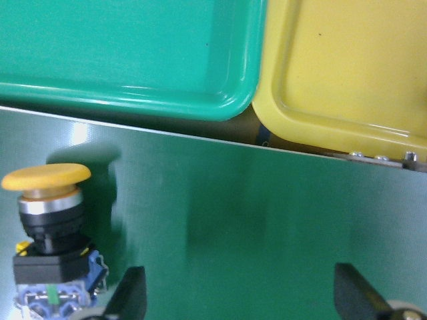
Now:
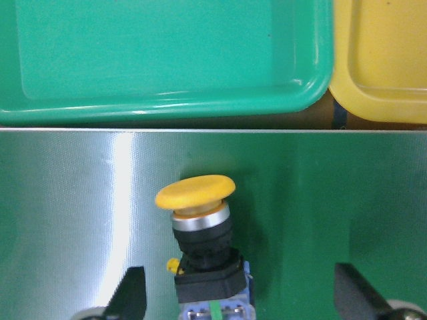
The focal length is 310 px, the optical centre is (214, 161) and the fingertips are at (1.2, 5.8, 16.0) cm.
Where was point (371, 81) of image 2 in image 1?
[294, 103]
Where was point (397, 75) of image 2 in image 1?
[319, 102]
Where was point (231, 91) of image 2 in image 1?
[164, 92]
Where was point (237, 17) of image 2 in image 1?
[179, 20]
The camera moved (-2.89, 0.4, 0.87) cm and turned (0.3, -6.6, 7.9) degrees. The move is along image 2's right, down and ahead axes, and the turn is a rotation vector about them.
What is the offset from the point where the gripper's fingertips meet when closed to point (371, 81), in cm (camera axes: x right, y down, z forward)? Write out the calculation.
In image 1: (294, 103)
Lens distortion: small
Corrected for the turn = (294, 103) rotated by (-0.3, 6.6, -7.9) degrees = (324, 89)
Shift in x = 324 - 371 = -47 px
Pixels from centre = 324 - 214 = 110 px
Depth = (focal length · move right - pixels from centre · move ahead) / shift = (310 · (-2.89) - 110 · 0.87) / (-47) = (-895.9 - 95.7) / (-47) = -991.6 / (-47) = 21.1 cm
Right of the camera = (x - centre x) · depth / focal length = (371 - 214) · 21.1 / 310 = 10.7 cm
Down from the camera = (y - centre y) · depth / focal length = (81 - 161) · 21.1 / 310 = -5.4 cm
Offset = (right, down, depth) - fingertips = (10.7, -5.4, 21.1) - (1.2, 5.8, 16.0) = (9.5, -11.2, 5.1) cm
Between the fingers? no
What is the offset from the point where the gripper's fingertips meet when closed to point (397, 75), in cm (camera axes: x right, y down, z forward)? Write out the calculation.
In image 1: (319, 102)
Lens distortion: small
Corrected for the turn = (319, 102) rotated by (-0.3, 6.6, -7.9) degrees = (351, 84)
Shift in x = 351 - 397 = -46 px
Pixels from centre = 351 - 214 = 137 px
Depth = (focal length · move right - pixels from centre · move ahead) / shift = (310 · (-2.89) - 137 · 0.87) / (-46) = (-895.9 - 119.19) / (-46) = -1015.09 / (-46) = 22.1 cm
Right of the camera = (x - centre x) · depth / focal length = (397 - 214) · 22.1 / 310 = 13.0 cm
Down from the camera = (y - centre y) · depth / focal length = (75 - 161) · 22.1 / 310 = -6.1 cm
Offset = (right, down, depth) - fingertips = (13.0, -6.1, 22.1) - (1.2, 5.8, 16.0) = (11.8, -11.9, 6.1) cm
Between the fingers? no
